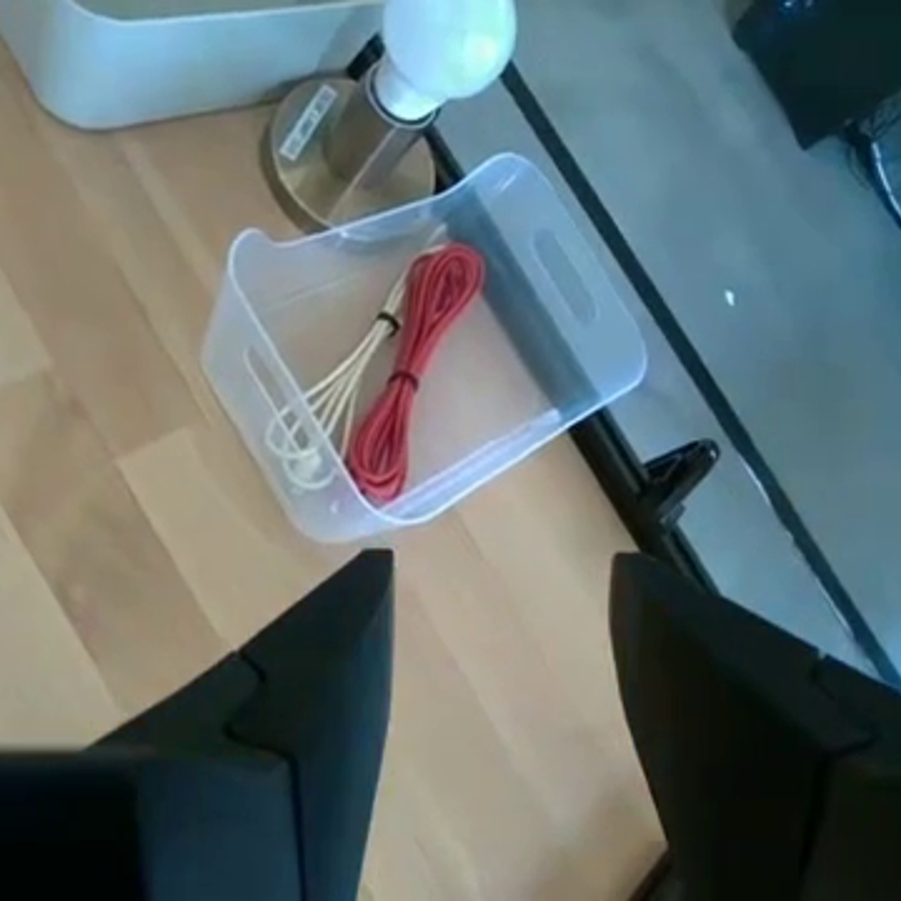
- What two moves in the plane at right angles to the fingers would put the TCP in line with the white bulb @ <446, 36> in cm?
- The lateral and vertical move bringing the gripper in line with the white bulb @ <446, 36> is 0.6 centimetres to the left and 9.8 centimetres up.
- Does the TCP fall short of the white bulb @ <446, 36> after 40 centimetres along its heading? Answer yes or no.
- No.
